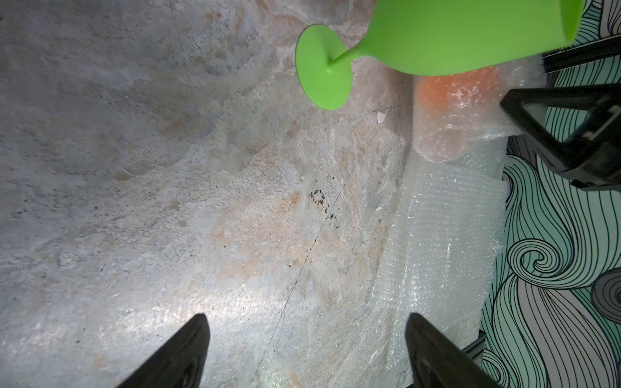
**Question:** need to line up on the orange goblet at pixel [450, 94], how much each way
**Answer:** right 158 millimetres and up 75 millimetres

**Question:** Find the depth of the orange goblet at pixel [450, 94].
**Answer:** 238 millimetres

